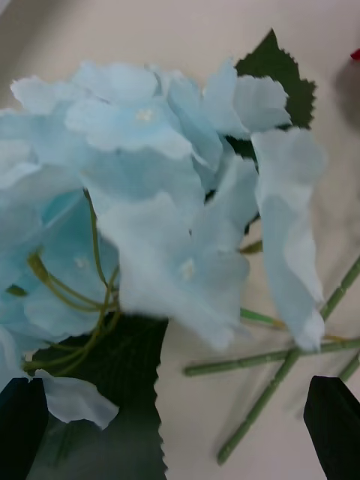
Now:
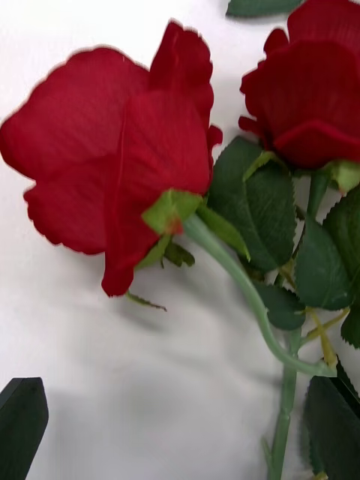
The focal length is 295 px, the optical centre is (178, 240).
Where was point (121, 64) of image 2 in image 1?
out of view
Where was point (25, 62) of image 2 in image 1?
out of view
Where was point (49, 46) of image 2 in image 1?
out of view
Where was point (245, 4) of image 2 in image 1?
out of view
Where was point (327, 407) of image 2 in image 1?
on the gripper
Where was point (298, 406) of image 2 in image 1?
out of view
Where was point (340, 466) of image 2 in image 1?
on the gripper
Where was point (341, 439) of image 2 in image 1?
on the gripper
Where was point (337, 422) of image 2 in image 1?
on the gripper
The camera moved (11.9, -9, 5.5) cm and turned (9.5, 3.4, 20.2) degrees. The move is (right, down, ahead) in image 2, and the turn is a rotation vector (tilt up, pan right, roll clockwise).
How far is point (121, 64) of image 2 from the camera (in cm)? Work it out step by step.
Match in image 1: out of view, so can't triangulate
Depth ≈ 9.0 cm
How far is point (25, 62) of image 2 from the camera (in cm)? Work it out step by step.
Match in image 1: out of view, so can't triangulate
Depth ≈ 14.7 cm
